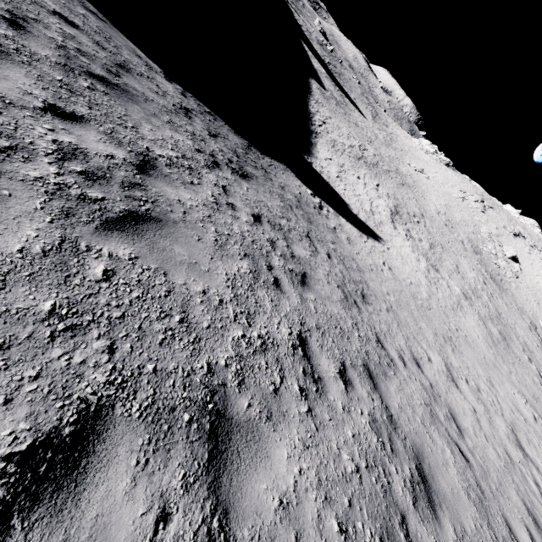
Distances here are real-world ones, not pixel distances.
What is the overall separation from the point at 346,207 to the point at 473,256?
27.3 meters

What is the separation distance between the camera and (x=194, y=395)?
2.45 m

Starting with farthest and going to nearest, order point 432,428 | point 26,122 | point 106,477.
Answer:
point 432,428, point 26,122, point 106,477

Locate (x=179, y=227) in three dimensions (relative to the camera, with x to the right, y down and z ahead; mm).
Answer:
(-1359, -645, 4008)

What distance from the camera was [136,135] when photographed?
493cm

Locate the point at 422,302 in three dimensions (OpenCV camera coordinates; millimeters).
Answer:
(8816, 1852, 15805)

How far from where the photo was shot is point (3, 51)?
3.54 metres

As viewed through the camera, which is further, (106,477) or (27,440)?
(106,477)

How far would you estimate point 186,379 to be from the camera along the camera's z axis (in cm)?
249

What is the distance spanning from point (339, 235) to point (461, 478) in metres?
11.1

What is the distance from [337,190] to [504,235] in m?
44.1

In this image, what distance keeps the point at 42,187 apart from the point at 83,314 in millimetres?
1466

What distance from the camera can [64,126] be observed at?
139 inches

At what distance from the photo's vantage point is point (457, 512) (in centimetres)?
435

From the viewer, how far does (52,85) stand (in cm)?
391

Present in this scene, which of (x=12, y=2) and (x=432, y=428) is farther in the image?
(x=432, y=428)

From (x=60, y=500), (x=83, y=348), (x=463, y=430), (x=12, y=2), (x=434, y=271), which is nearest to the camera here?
(x=60, y=500)

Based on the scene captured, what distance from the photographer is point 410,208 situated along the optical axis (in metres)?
31.6

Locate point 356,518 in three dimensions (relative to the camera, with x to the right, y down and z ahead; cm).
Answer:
(89, 260, 284)

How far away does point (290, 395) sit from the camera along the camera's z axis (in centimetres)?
339

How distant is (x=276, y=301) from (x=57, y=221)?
10.6 ft

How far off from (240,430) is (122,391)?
115 cm

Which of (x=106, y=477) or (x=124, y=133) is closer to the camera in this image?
(x=106, y=477)
